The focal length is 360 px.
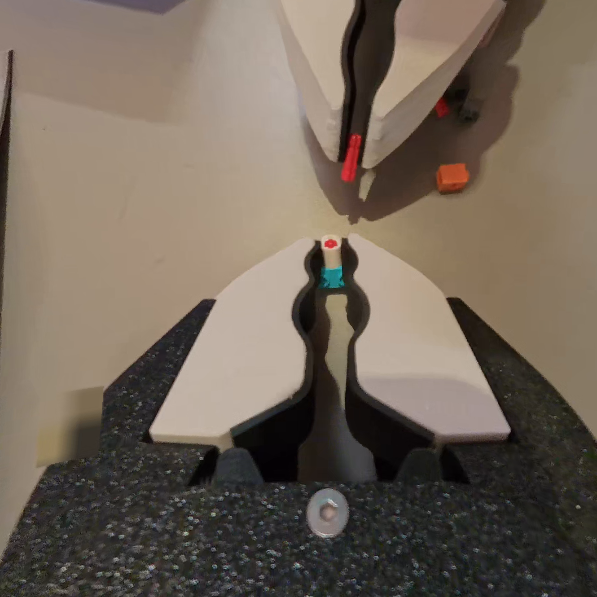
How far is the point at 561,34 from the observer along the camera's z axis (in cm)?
14.3

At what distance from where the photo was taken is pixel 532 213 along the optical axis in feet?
0.450

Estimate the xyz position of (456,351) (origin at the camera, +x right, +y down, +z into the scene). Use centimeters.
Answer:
(3.5, 1.1, 7.8)

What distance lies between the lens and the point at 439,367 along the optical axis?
0.247ft

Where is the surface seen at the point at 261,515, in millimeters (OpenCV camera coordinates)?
(-5, 29, 53)

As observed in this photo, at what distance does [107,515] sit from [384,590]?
0.041m

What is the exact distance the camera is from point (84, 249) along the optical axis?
0.535ft

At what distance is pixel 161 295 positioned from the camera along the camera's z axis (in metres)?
0.156

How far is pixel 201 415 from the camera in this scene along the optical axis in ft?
0.232

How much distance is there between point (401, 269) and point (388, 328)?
2.6cm

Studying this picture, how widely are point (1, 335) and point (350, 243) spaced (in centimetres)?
14.9

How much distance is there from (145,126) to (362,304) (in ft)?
0.456

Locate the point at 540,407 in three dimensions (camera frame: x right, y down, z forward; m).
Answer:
(0.046, 0.020, 0.066)

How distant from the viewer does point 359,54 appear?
15.6 centimetres

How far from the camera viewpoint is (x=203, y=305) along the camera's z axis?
9.6 cm

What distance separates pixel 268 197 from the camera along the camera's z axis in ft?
0.507
